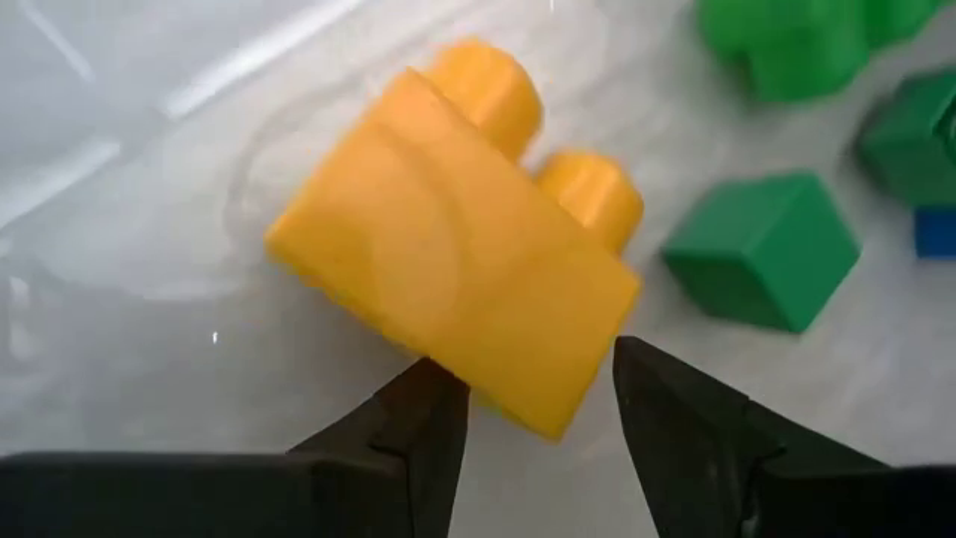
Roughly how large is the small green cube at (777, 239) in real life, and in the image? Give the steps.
True size ≈ 4.3 cm
Endpoints: (706, 311), (826, 191)
Apparent size = √((826 - 706)² + (311 - 191)²) = 170 px
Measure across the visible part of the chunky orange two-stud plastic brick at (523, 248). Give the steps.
True size ≈ 6.3 cm
Endpoints: (352, 130), (622, 317)
Apparent size = √((622 - 352)² + (317 - 130)²) = 328 px
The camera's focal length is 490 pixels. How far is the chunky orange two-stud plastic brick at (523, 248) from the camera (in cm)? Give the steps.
Depth = focal length · true size / apparent size = 490 · 6.3 / 328 = 9.4 cm
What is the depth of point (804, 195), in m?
0.12
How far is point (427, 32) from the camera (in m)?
0.12
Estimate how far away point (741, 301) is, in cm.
12.5
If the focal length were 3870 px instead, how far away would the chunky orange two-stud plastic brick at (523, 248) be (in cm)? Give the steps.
Depth = focal length · true size / apparent size = 3870 · 6.3 / 328 = 74.3 cm
